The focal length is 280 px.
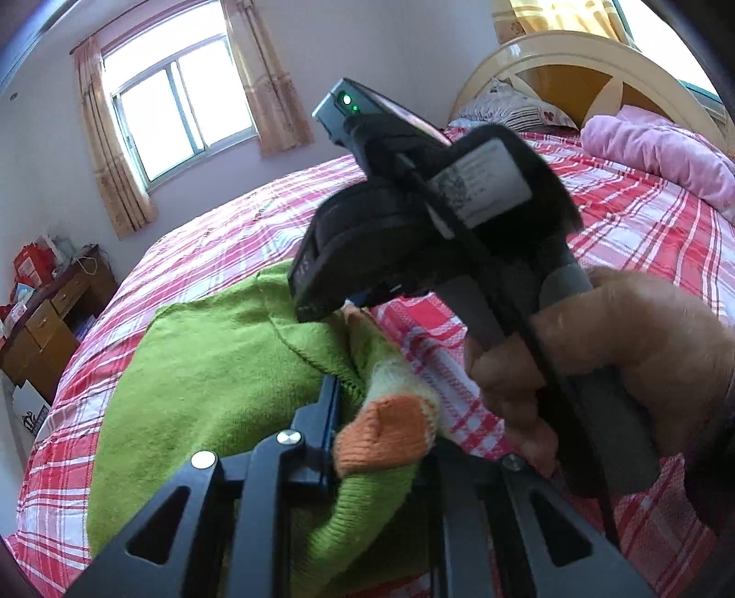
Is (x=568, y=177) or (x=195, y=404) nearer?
(x=195, y=404)

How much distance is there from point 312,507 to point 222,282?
36.7 cm

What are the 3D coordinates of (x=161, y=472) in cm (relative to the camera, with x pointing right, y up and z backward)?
(-10.5, -8.4, -10.4)

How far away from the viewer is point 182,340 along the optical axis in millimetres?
208

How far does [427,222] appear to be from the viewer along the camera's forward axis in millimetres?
80

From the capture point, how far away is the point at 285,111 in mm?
1527

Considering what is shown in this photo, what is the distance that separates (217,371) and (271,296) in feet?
0.270

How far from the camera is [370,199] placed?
8.0cm

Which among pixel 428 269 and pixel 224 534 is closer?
pixel 224 534

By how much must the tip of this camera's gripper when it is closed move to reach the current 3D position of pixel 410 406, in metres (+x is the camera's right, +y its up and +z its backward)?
(0.015, 0.009, 0.055)

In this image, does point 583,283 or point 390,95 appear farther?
point 390,95

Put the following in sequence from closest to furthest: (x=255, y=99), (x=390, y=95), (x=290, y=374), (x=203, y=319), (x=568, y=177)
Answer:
(x=290, y=374) → (x=203, y=319) → (x=568, y=177) → (x=255, y=99) → (x=390, y=95)

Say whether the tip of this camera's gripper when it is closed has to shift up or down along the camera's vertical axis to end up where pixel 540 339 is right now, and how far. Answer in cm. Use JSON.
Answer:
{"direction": "up", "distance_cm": 2.7}

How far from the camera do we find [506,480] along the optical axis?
5.9cm

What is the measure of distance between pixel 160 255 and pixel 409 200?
96.1cm

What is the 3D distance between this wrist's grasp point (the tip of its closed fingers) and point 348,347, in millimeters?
29

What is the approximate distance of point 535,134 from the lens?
74.5cm

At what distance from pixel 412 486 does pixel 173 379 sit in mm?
176

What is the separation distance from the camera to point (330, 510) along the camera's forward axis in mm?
68

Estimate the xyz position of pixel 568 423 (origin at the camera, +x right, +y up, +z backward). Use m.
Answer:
(0.072, -0.038, -0.072)

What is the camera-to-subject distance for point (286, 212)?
1.845 ft

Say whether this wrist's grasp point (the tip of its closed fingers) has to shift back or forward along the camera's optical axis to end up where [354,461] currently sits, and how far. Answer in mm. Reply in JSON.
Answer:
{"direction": "back", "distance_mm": 62}

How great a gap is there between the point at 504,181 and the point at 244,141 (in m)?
2.172

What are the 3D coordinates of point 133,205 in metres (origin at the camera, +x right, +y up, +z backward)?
(-1.613, 0.772, -1.420)

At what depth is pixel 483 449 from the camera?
0.117 meters

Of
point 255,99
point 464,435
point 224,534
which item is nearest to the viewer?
point 224,534

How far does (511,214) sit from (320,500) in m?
0.094
